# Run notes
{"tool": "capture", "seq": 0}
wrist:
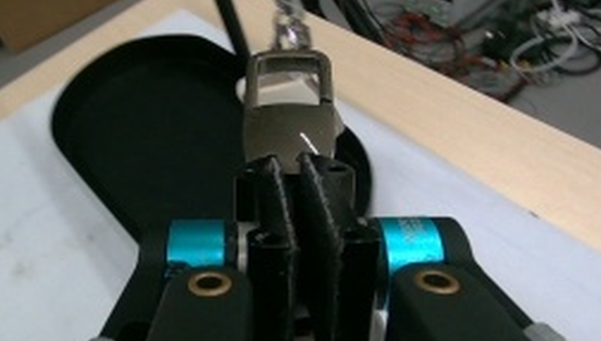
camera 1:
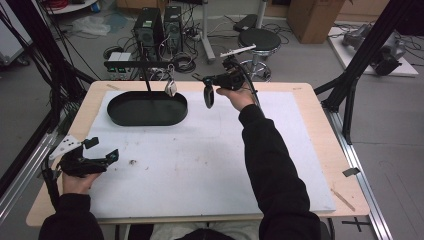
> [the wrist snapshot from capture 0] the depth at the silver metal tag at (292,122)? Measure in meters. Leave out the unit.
0.160
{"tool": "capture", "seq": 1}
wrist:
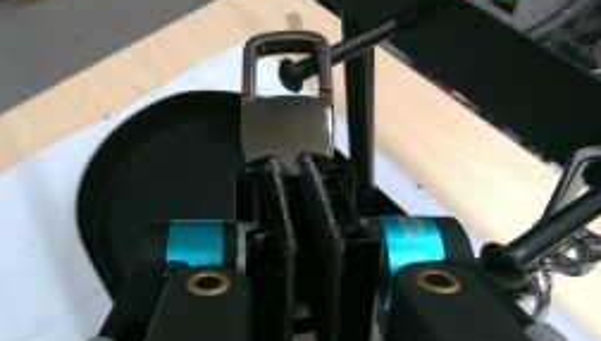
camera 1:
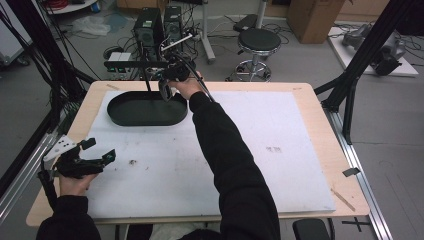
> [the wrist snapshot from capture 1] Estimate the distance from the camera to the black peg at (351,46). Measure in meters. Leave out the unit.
0.136
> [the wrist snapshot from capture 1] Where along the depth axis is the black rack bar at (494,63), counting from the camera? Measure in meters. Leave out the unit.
0.128
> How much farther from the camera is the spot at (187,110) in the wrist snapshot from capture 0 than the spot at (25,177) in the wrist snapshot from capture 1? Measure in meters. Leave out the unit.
0.070
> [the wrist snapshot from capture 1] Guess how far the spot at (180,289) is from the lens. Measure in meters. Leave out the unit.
0.067
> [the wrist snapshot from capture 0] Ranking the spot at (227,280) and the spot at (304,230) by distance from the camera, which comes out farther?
spot at (304,230)
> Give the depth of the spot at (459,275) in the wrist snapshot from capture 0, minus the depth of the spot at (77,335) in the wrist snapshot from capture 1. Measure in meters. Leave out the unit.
-0.210
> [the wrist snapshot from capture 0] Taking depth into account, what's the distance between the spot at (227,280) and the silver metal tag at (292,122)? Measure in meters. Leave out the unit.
0.096
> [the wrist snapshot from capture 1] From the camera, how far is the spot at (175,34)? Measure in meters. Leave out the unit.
0.467
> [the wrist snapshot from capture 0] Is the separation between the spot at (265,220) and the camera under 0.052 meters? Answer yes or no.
No
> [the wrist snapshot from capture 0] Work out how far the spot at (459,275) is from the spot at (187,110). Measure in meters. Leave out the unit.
0.375
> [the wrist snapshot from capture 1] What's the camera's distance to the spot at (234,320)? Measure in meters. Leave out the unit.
0.062
